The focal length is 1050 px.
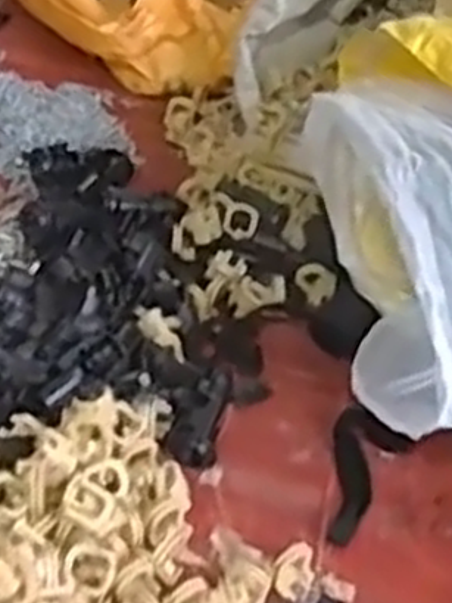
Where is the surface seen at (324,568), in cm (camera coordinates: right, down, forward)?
(5.0, 13.3, 55.8)

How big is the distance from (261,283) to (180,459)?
13.3cm

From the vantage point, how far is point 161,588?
0.53 m

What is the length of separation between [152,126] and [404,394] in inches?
13.25

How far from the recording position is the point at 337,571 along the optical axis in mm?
556

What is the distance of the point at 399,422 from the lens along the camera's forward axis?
1.709 ft

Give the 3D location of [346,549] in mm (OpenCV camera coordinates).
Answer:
(62, 125, 566)

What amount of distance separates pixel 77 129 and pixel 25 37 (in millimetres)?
148

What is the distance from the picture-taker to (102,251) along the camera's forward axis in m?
0.64

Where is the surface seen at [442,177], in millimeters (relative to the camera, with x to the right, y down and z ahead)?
(106, -61, 515)

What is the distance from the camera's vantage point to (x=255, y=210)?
0.70 metres

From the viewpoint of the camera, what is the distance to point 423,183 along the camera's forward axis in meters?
0.52

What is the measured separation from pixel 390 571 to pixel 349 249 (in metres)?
0.18

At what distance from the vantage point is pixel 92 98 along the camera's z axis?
31.37 inches

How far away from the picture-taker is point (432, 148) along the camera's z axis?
0.53 meters

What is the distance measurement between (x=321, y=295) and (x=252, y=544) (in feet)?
0.59

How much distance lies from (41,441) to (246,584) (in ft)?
0.40

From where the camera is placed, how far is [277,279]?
2.179 feet
